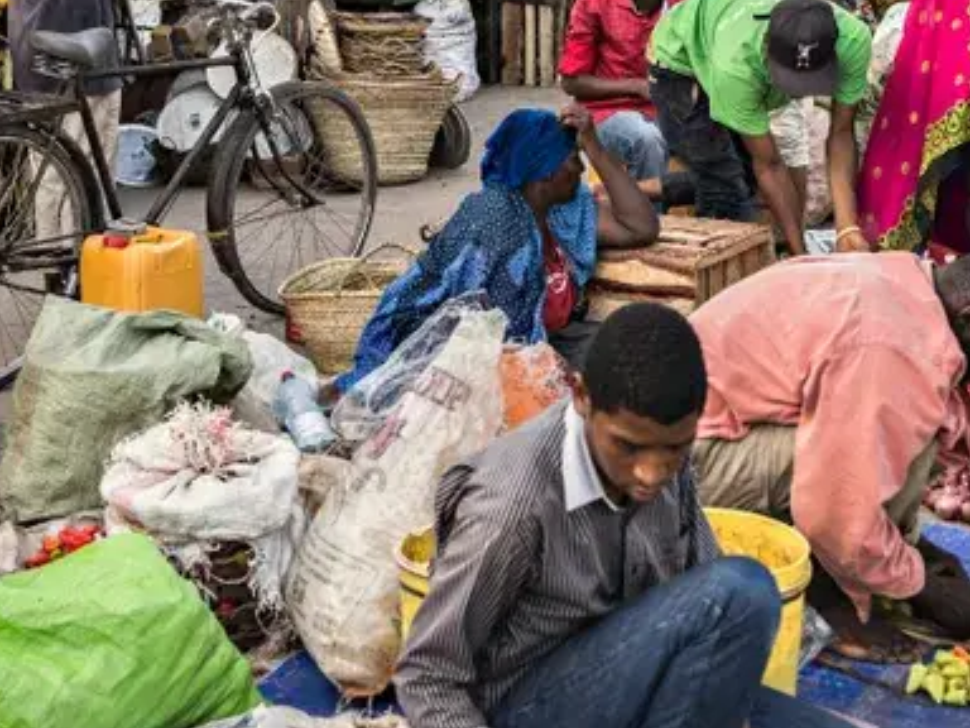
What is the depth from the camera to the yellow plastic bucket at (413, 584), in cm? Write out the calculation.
Edge pixels: (423, 527), (403, 642)
Physical size across the line of sight ≈ 22.7 cm
Size in the image = √((423 - 403)² + (642 - 527)²) = 117 px
Focal length ≈ 1740 px
Depth = focal length × physical size / size in the image = 1740 × 22.7 / 117 = 337.6 cm
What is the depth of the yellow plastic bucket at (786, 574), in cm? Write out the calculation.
Edge pixels: (730, 508), (795, 693)
Physical size across the line of sight ≈ 40.0 cm
Size in the image = √((795 - 730)² + (693 - 508)²) = 196 px
Depth = focal length × physical size / size in the image = 1740 × 40.0 / 196 = 355.1 cm
